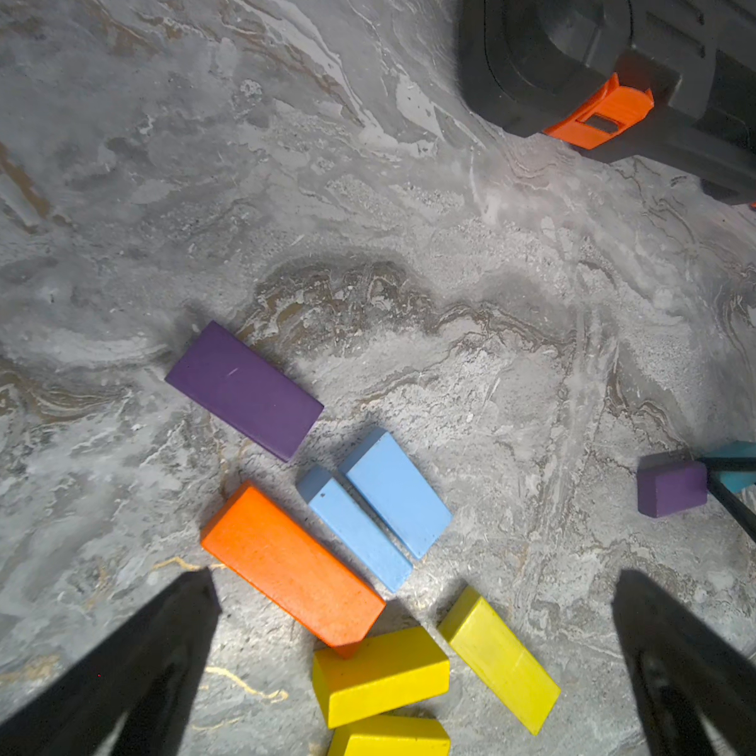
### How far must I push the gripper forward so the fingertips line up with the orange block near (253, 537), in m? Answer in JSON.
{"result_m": 0.067}

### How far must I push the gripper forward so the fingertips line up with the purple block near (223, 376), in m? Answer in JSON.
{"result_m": 0.092}

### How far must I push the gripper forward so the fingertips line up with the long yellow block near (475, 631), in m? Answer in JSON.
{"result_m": 0.081}

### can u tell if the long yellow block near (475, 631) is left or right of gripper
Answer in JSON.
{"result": "right"}

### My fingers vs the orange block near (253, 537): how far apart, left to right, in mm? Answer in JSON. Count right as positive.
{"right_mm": -68}

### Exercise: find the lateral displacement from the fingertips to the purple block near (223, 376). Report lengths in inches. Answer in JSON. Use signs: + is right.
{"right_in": -3.1}

